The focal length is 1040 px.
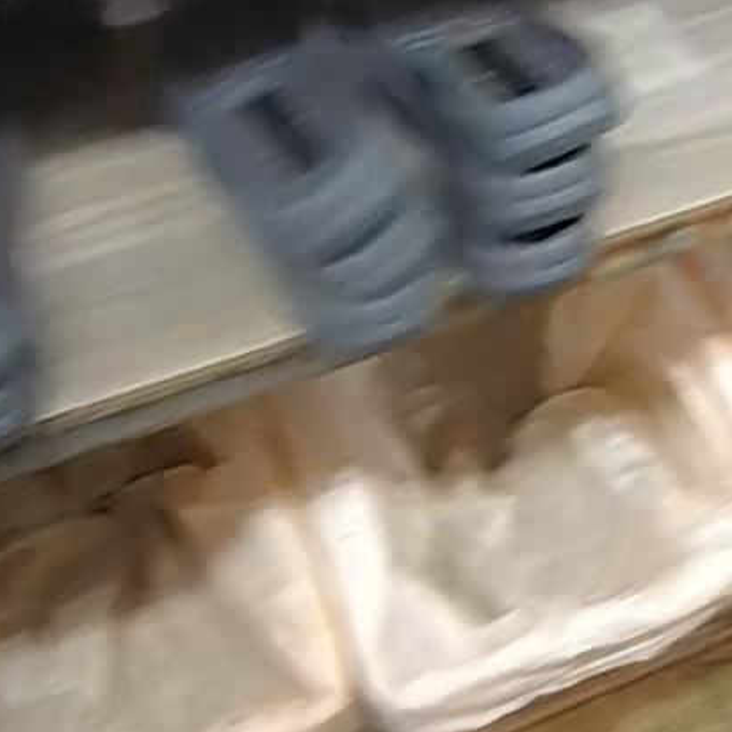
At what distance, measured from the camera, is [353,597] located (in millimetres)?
936

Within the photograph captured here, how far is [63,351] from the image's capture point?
2.046 ft

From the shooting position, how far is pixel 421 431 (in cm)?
148.0

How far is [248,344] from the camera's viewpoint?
61.0 centimetres

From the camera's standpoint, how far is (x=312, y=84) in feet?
2.106

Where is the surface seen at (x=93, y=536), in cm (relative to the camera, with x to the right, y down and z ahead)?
(-33.5, 21.6, 135.7)

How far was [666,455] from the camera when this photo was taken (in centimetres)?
109.8

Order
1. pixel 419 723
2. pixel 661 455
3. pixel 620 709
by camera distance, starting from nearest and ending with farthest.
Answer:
pixel 419 723 → pixel 661 455 → pixel 620 709

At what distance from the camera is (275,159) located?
1.960 ft

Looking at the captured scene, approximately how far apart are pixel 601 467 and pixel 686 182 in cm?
56.5

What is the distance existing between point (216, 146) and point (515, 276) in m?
0.198

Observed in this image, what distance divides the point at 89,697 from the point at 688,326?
31.28 inches

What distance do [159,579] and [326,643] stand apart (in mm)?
474

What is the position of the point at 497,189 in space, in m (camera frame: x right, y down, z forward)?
(0.070, -0.092, 0.545)

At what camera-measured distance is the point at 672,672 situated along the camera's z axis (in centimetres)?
138.1

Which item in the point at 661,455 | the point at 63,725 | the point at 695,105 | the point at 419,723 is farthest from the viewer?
the point at 63,725

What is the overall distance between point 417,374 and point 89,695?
0.586 meters

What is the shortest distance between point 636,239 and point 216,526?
581 mm

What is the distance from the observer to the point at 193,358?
60.4 cm

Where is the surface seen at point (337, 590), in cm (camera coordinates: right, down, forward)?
(-2.4, 20.3, 94.2)

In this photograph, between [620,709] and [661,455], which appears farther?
[620,709]

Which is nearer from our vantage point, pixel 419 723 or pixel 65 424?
pixel 65 424

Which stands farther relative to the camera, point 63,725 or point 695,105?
point 63,725
